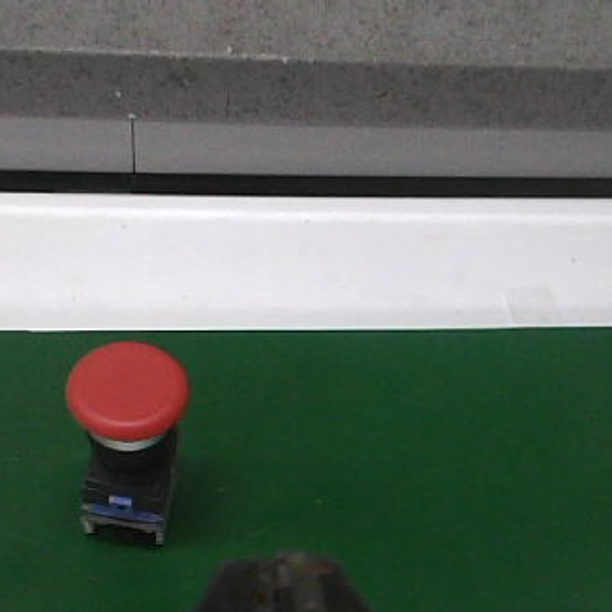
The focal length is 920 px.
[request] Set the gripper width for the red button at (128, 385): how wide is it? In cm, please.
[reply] 3.8 cm.
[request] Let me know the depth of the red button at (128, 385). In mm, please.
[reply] 293 mm.
